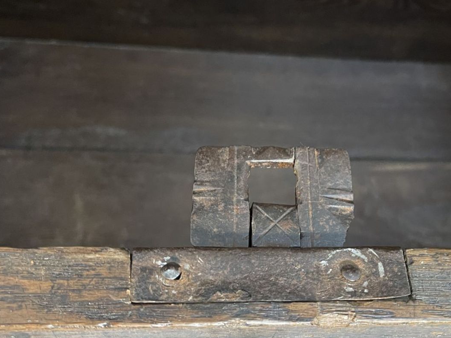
Question: Work out how long the iron lock plate at pixel 269,237 is. No need to be exact.
Answer: 148 millimetres.

Question: So how far away from us is the iron lock plate at pixel 269,237 in this picture? No need to be exact.
Answer: 478 millimetres.

